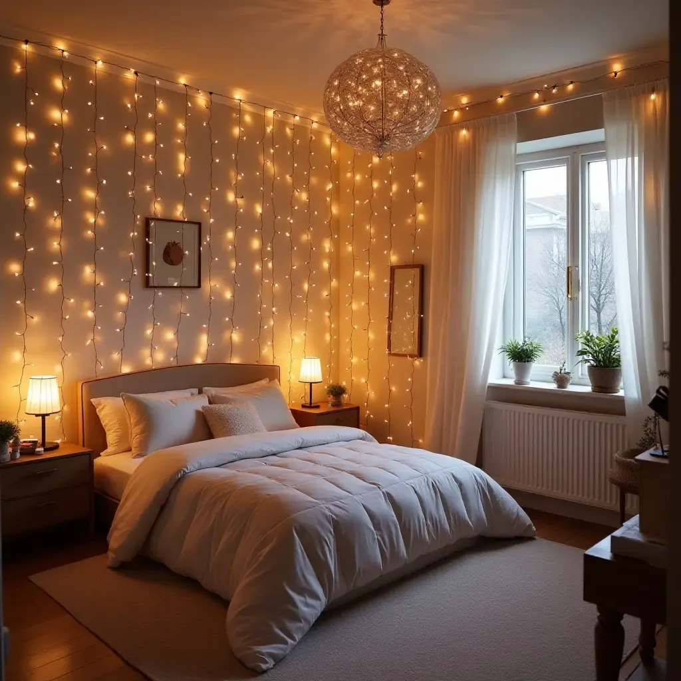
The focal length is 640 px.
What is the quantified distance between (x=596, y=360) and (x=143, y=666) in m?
3.18

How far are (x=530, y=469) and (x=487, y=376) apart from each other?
2.33ft

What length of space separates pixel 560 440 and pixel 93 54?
12.9 ft

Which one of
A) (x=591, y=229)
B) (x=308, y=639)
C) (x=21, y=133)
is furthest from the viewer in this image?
(x=591, y=229)

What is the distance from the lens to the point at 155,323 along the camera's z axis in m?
4.48

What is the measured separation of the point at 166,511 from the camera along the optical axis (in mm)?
3283

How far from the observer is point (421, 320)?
199 inches

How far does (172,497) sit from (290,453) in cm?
76

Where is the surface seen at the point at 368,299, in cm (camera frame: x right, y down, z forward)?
(24, -35, 547)

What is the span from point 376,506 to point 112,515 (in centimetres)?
171

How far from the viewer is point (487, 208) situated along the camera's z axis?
14.8ft

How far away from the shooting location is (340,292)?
18.7 ft

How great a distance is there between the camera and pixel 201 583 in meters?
3.04

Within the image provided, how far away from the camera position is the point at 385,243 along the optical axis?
5320 millimetres

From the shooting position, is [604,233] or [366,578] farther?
[604,233]

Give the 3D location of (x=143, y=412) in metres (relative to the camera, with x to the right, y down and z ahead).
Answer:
(-1.21, 0.45, 3.94)

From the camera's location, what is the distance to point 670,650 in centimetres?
108

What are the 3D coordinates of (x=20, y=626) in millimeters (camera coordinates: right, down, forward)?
(-1395, 1244, 2781)

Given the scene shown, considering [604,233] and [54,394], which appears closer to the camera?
[54,394]

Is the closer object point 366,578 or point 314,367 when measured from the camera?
point 366,578

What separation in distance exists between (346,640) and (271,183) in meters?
3.56

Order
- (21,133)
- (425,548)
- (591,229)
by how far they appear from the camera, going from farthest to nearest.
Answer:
1. (591,229)
2. (21,133)
3. (425,548)

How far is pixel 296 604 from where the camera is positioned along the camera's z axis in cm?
259
